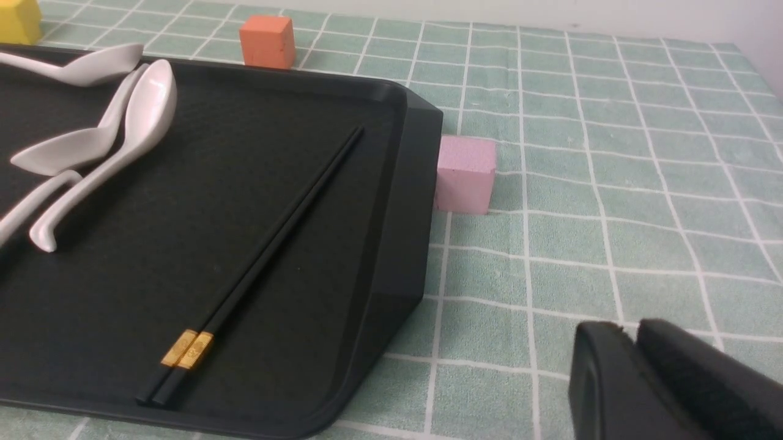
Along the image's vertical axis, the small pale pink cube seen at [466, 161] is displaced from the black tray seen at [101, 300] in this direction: up.
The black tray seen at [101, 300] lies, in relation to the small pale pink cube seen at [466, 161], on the left side of it in the image.
